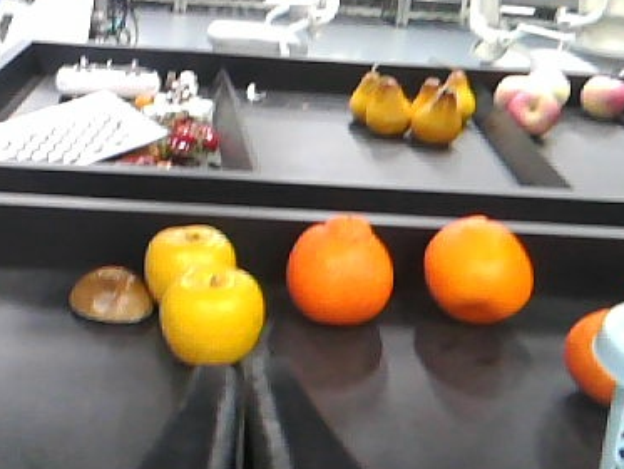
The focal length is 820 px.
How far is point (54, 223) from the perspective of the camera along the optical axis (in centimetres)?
76.4

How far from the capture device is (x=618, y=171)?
1.264m

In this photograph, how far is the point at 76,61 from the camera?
144.0 cm

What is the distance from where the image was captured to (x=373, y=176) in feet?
3.755

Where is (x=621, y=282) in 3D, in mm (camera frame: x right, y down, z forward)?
(305, 47, 861)

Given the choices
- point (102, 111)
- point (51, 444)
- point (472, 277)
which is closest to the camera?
point (51, 444)

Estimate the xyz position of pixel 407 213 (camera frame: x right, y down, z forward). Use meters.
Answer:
(0.102, -0.023, 0.914)

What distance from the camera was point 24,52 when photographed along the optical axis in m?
1.372

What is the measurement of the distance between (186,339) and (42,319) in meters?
0.147

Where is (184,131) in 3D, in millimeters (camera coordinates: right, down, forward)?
(-181, -146, 1161)

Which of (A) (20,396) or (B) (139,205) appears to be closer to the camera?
(A) (20,396)

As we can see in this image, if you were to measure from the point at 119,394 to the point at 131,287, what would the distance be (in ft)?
0.447

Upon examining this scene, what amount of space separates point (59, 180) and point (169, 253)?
0.221 metres

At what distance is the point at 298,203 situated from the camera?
89.4 centimetres

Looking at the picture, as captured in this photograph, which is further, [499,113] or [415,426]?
[499,113]

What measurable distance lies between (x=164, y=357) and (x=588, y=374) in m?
0.327

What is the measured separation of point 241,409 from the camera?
4.00 inches

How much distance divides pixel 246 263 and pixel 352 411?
0.731ft

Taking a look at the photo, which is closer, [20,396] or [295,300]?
[20,396]

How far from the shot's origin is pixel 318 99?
1514mm

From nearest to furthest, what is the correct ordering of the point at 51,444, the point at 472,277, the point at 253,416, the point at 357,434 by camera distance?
the point at 253,416
the point at 51,444
the point at 357,434
the point at 472,277

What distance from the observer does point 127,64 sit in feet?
4.764

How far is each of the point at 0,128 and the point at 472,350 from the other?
27.88 inches
